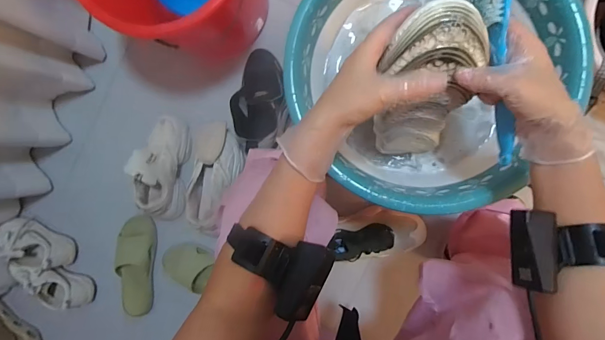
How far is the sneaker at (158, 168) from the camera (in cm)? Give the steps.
Opposite edges: (166, 116), (153, 217)
Actual size parallel to the image plane ≈ 23.4 cm
Size in pixels = √((166 - 153)² + (217 - 116)²) = 102 px
Focal length ≈ 350 px
Distance from the camera = focal length × actual size / size in pixels = 350 × 23.4 / 102 = 80.3 cm
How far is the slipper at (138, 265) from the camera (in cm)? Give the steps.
Opposite edges: (137, 214), (132, 316)
Actual size parallel to the image plane ≈ 25.5 cm
Size in pixels = √((137 - 132)² + (316 - 214)²) = 102 px
Distance from the camera = focal length × actual size / size in pixels = 350 × 25.5 / 102 = 87.5 cm
